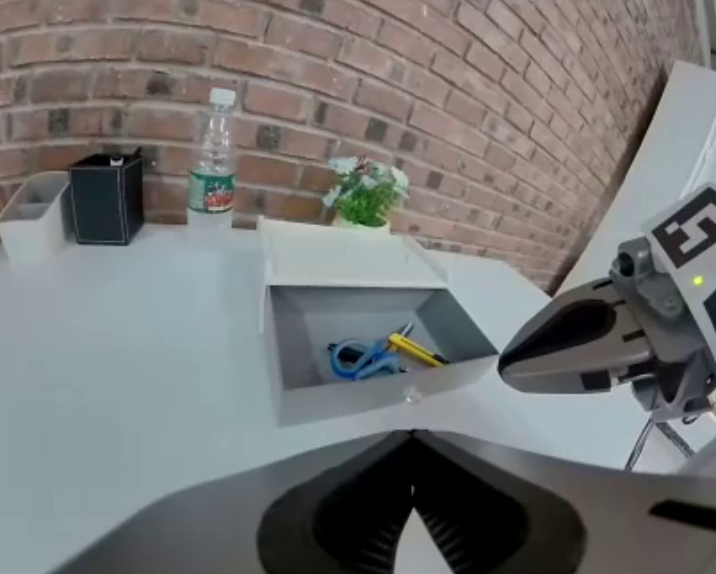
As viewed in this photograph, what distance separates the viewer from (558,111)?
1.783ft

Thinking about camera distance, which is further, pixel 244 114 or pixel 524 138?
pixel 524 138

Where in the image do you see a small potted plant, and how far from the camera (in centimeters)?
(358, 193), 40.2 centimeters

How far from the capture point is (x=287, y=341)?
26.7 cm

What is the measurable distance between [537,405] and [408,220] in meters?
0.454

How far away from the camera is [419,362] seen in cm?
29.6

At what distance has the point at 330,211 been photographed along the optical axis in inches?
20.30

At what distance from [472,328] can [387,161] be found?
36.5cm

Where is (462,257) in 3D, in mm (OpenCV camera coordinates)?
(280, -81, 691)

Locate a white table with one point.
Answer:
(81, 368)

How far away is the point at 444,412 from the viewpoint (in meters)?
0.248

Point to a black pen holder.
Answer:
(109, 198)

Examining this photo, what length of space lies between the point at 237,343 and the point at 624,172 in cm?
157.9

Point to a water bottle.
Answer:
(209,161)

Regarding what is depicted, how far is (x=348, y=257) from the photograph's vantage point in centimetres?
32.0

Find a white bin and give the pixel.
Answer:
[32,218]

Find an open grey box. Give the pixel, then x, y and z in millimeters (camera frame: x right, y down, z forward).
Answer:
(362, 391), at (2, 84, 209)

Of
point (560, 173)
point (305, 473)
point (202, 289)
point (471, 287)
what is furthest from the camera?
point (560, 173)

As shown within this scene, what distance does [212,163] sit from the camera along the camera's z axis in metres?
0.305

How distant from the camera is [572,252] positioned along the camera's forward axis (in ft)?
3.371

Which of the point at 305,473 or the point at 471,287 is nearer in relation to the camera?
the point at 305,473

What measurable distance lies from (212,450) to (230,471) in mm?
21

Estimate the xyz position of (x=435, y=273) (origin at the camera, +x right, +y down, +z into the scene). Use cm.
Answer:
(10.4, -1.8, 35.2)
